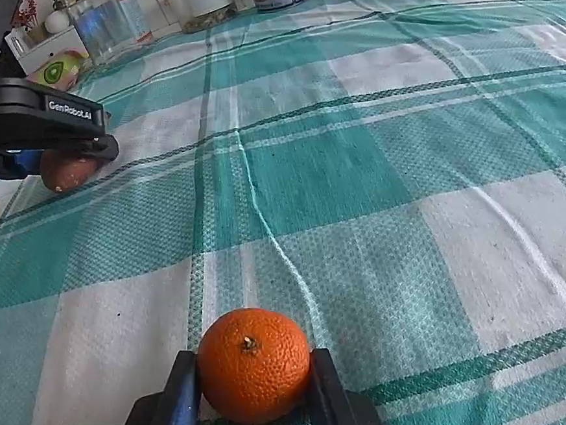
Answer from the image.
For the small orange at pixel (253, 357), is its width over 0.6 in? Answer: Yep.
